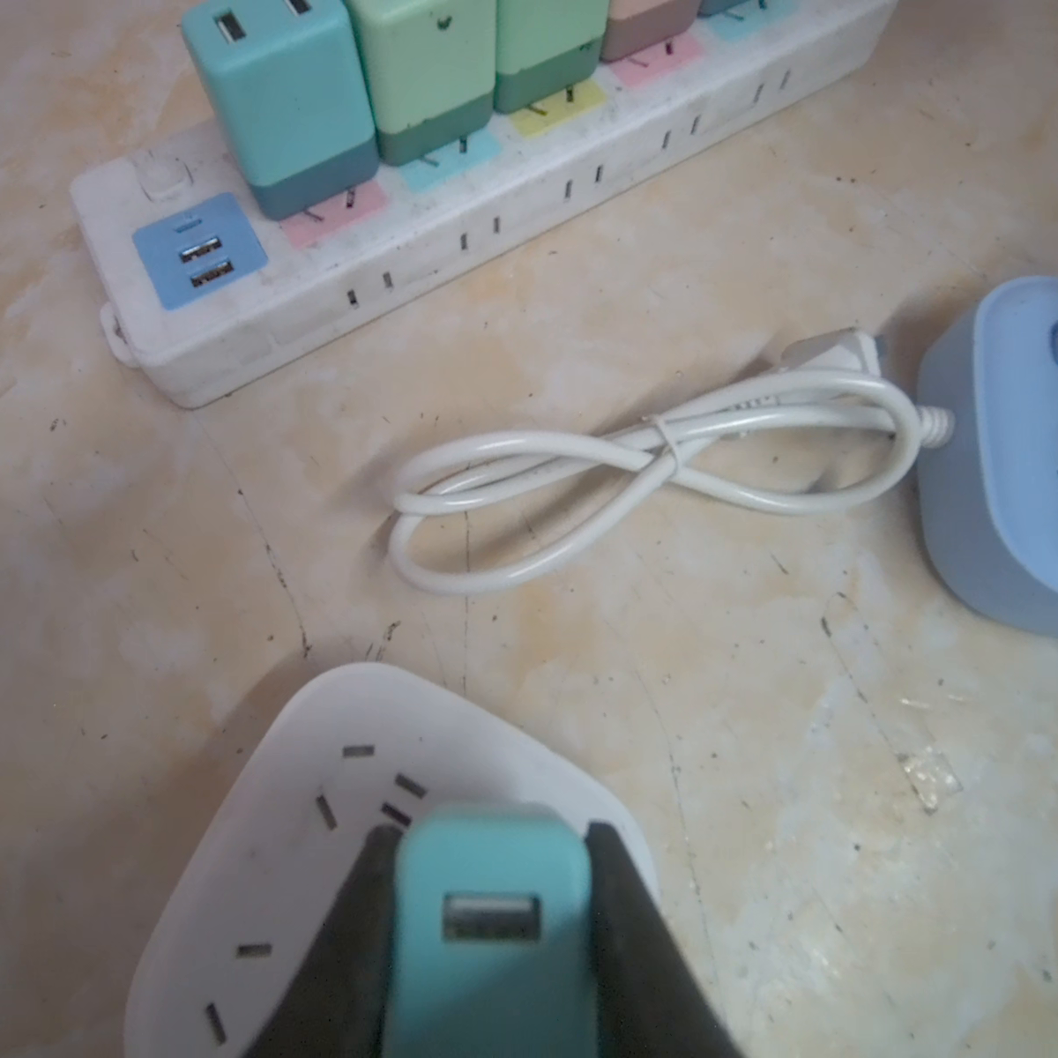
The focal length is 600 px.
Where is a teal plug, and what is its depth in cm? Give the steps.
Position in the image: (492, 924)
Edge pixels: (394, 931), (591, 931)
Apparent span = 591 − 394 = 197 px
Physical span ≈ 2.4 cm
Depth = focal length × physical span / apparent span = 600 × 2.4 / 197 = 7.3 cm
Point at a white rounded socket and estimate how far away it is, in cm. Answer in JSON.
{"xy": [273, 871], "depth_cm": 14.8}
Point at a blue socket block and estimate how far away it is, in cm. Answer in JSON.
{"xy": [1043, 477], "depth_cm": 15.8}
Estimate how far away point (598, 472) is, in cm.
19.2
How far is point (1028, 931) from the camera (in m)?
0.150
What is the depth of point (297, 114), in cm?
16.3
